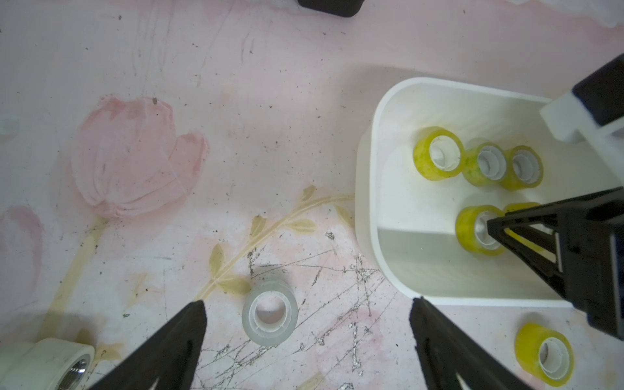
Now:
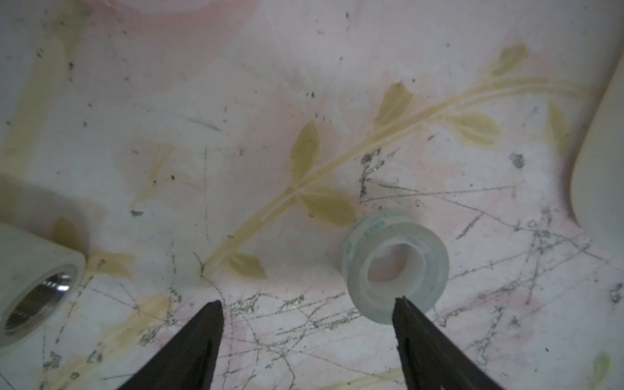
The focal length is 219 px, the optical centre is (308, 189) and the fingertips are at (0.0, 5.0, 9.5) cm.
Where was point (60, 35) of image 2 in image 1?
[92, 234]
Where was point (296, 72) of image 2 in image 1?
[207, 223]
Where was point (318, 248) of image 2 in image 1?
[232, 311]
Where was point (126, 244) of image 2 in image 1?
[119, 336]
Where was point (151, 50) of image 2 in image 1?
[136, 230]
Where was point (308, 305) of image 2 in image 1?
[233, 350]
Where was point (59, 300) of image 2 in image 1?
[79, 380]
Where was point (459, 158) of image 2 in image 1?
[298, 242]
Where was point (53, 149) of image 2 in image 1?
[82, 290]
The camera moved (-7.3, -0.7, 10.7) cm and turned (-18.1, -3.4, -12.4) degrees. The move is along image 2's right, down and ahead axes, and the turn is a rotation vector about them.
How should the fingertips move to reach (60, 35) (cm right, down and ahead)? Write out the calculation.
Same point in image 1: (92, 234)
Lens distortion: small, but non-square pixels can throw off triangulation
Estimated depth ≈ 8.4 cm
Right of the camera ≈ -9.6 cm
Down from the camera ≈ -5.6 cm
Offset = (right, down, depth) - fingertips = (-9.6, -5.6, 8.4) - (0.0, 5.0, 9.5) = (-9.6, -10.6, -1.1) cm
Between the fingers? no
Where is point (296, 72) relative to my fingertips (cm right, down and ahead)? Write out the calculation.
Same point in image 1: (207, 223)
Lens distortion: small
Corrected for the turn = (207, 223) rotated by (18.1, 3.4, 12.4) degrees = (223, 133)
Shift in x = 223 - 296 = -73 px
Pixels from centre = 223 - 308 = -85 px
Depth = (focal length × move right - pixels from centre × move ahead) / shift = (219 × (-7.3) - (-85) × 10.7) / (-73) = (-1598.7 - (-909.5)) / (-73) = -689.2 / (-73) = 9.4 cm
Right of the camera ≈ -0.5 cm
Down from the camera ≈ -4.7 cm
Offset = (right, down, depth) - fingertips = (-0.5, -4.7, 9.4) - (0.0, 5.0, 9.5) = (-0.5, -9.7, -0.1) cm
Between the fingers? no
